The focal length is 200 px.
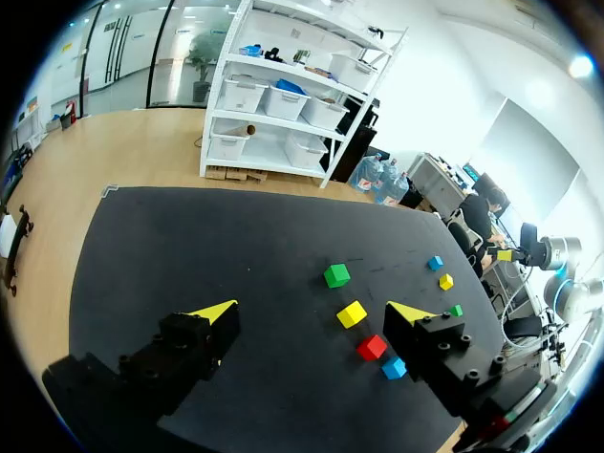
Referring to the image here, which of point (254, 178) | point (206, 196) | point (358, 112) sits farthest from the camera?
point (254, 178)

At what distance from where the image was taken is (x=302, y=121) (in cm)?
136.9

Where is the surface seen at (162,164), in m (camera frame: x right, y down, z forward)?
(-1.173, -0.521, 1.341)

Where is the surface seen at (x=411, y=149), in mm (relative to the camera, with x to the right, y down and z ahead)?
(1472, -1058, 2302)

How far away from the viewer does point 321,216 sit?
0.454 metres

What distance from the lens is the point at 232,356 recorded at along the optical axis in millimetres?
204

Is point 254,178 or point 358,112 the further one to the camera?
point 254,178

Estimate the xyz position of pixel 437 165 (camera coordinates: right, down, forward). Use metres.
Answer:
(1.713, -0.790, 2.065)

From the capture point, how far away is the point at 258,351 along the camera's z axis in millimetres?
222

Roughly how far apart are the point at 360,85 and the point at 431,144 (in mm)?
1811

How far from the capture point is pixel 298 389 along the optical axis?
0.200 meters

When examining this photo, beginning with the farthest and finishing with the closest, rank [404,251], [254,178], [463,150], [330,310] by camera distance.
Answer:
[463,150]
[254,178]
[404,251]
[330,310]

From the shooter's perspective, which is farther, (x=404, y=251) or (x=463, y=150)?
(x=463, y=150)

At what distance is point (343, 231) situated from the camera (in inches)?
17.61

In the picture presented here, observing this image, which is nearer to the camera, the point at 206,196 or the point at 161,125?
the point at 206,196

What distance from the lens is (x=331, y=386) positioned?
214 mm

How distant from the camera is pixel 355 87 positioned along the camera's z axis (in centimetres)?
117.4

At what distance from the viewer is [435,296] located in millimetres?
414

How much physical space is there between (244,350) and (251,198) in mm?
292

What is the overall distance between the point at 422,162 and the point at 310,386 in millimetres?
3203

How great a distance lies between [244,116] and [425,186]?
295.9 centimetres

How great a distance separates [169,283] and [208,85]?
305.3 cm

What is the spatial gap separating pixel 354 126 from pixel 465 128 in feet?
7.515
